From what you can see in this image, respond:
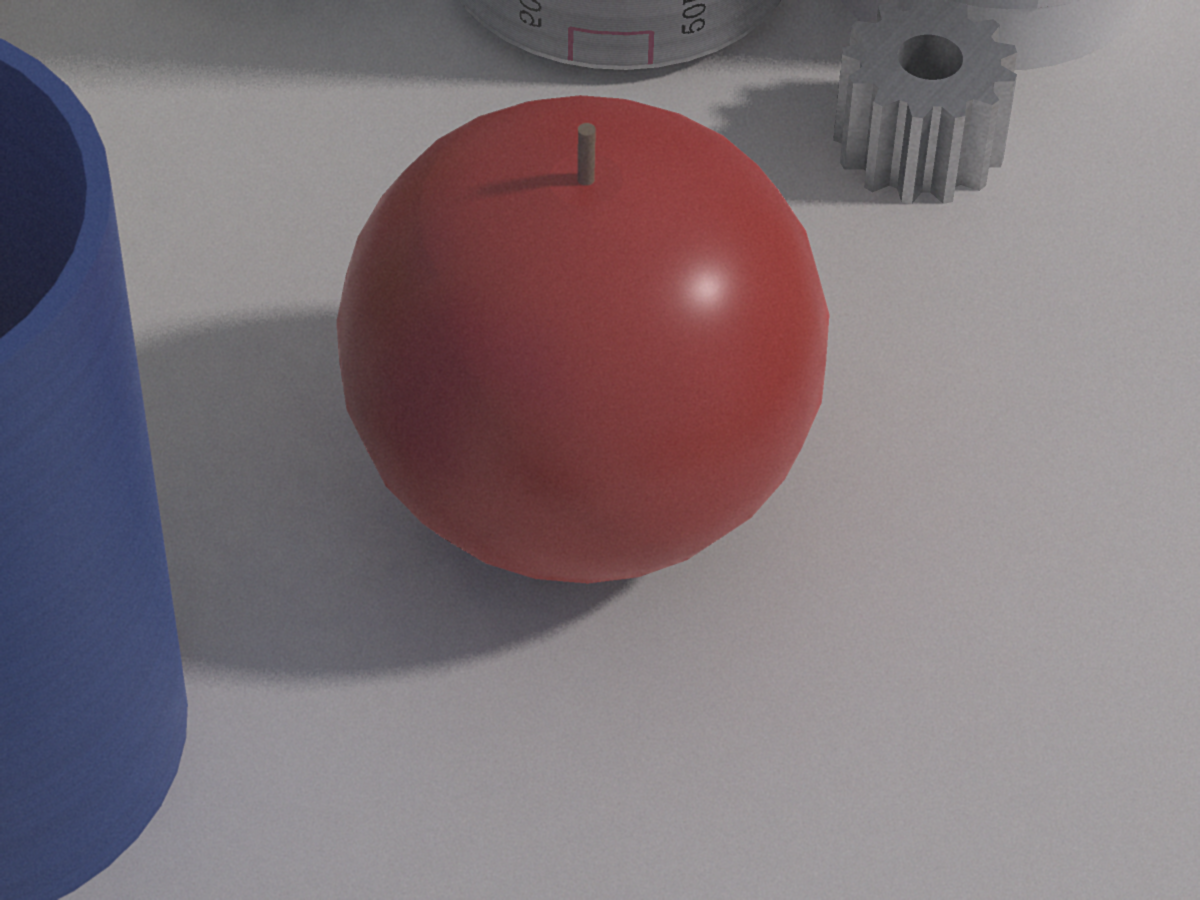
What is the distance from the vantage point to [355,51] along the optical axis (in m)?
0.577

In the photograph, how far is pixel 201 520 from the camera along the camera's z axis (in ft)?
1.665

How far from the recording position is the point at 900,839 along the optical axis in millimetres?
471

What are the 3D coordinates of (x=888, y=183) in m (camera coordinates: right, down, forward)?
(0.050, -0.047, 0.557)

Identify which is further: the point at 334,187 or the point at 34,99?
the point at 334,187

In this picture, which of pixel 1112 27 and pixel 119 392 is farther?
pixel 1112 27

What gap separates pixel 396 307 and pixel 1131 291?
145 mm

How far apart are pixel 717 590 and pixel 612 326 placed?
65 mm

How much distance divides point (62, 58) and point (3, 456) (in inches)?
7.87

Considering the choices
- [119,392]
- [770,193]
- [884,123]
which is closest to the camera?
[119,392]

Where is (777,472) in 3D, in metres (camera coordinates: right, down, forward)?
(0.027, 0.003, 0.476)

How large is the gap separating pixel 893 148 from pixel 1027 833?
0.135 m

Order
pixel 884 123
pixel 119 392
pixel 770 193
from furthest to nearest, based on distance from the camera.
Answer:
pixel 884 123 > pixel 770 193 > pixel 119 392

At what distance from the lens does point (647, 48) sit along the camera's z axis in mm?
566

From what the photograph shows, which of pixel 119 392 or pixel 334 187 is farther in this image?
pixel 334 187

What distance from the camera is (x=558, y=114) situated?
0.473 meters

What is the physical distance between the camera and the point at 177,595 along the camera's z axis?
1.634ft

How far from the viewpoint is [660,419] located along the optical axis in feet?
1.490

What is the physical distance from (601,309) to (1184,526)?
0.115 m

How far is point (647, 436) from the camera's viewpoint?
0.454 metres

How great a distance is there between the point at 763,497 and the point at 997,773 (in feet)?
0.179

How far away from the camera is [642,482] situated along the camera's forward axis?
45.8 cm

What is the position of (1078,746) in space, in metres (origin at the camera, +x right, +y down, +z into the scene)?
(0.073, 0.045, 0.482)
